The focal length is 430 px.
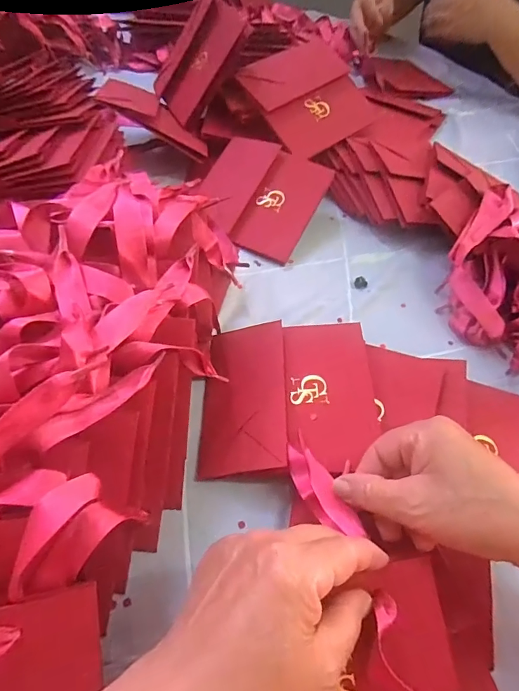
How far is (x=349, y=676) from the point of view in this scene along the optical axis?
0.741ft

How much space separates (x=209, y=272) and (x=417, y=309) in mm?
223

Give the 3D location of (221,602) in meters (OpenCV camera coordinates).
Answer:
(-0.017, 0.114, 0.189)

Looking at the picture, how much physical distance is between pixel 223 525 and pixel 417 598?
0.134 meters

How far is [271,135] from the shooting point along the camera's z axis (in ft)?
1.760

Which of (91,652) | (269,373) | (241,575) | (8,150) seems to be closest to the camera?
(241,575)

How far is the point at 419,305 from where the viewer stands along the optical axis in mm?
453

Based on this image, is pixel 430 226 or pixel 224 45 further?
pixel 224 45

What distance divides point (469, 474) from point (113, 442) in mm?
204

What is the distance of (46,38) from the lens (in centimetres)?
69.0

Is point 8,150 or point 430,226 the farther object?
point 430,226

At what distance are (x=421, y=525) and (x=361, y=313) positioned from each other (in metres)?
0.244

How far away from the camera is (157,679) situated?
17.6cm

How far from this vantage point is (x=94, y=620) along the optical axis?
221 millimetres

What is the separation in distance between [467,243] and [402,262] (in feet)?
0.223

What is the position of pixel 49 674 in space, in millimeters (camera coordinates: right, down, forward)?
(-104, 163, 211)

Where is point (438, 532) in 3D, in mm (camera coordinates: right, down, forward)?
(97, 102, 232)

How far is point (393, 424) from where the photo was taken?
333 millimetres

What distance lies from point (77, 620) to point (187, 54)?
648 mm

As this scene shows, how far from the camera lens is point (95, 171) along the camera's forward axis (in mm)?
389

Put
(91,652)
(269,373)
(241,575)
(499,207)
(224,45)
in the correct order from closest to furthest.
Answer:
1. (241,575)
2. (91,652)
3. (269,373)
4. (499,207)
5. (224,45)

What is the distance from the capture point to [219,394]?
355 millimetres

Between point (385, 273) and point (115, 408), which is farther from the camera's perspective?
point (385, 273)
